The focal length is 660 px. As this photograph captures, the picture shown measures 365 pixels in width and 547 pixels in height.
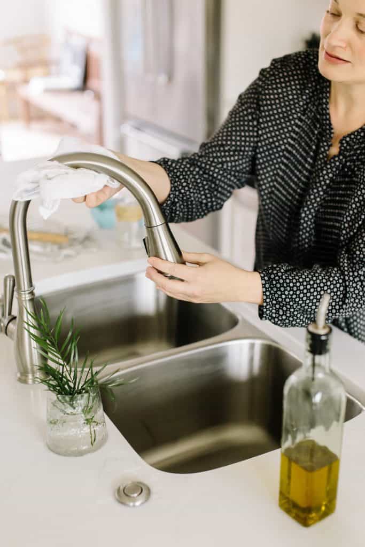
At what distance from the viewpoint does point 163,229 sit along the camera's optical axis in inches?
38.3

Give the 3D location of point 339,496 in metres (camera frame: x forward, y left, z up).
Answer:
(0.88, -0.21, -0.30)

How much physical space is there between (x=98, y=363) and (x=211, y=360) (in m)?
0.36

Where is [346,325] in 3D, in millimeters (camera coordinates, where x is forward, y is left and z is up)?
(1470, -365, -115)

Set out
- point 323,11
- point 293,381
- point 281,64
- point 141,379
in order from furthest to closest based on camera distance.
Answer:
point 323,11
point 281,64
point 141,379
point 293,381

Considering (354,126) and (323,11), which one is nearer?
(354,126)

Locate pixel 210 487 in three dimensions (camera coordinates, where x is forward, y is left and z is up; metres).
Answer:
(0.90, -0.04, -0.29)

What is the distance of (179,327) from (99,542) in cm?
87

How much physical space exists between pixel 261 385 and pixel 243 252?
1895 mm

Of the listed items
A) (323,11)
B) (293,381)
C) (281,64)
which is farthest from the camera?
(323,11)

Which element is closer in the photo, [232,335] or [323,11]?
[232,335]

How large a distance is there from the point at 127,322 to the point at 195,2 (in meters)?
2.09

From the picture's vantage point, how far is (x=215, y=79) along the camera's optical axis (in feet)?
10.8

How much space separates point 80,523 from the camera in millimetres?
842

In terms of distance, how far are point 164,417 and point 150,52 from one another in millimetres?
2761

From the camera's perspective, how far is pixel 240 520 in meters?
0.84

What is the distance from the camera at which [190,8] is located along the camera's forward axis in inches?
128

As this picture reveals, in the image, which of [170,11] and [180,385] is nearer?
[180,385]

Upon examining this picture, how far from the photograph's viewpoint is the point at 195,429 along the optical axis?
1.37m

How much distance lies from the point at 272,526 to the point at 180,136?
9.69 ft

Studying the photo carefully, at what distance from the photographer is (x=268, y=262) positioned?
1.62m

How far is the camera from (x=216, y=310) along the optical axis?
4.88 feet

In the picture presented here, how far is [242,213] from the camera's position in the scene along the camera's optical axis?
3.12 metres
